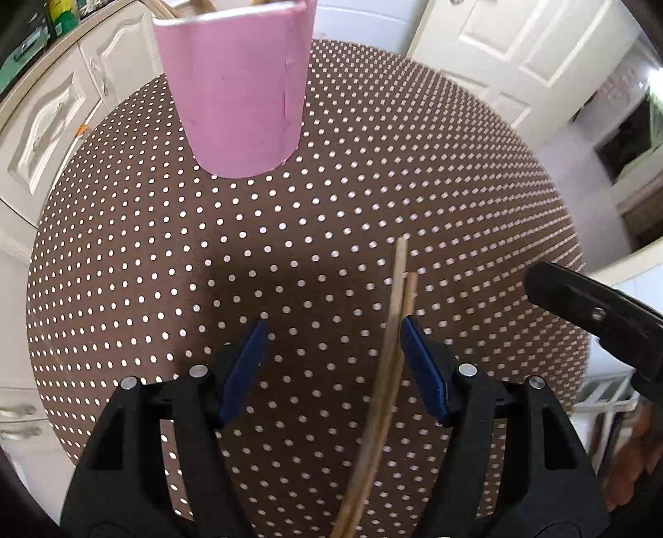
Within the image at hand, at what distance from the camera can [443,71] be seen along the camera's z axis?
56.7cm

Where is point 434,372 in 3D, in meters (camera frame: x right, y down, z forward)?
(0.035, 0.041, 0.076)

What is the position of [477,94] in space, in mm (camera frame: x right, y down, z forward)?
(504, -557, 639)

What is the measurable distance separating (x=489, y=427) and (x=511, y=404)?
1.9cm

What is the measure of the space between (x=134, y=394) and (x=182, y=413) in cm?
2.2

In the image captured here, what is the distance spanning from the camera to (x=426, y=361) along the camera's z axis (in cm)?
8.3

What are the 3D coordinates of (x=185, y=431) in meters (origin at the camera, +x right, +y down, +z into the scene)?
(-0.039, 0.046, 0.046)

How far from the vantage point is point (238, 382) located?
77 millimetres

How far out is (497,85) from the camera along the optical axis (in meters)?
0.584

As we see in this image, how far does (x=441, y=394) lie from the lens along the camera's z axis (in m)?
0.066

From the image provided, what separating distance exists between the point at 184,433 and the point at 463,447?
0.232 feet

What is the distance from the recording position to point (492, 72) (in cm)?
53.8

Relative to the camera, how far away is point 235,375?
0.250ft

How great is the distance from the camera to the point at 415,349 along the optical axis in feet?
0.311

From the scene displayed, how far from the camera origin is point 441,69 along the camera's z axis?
1.838 ft
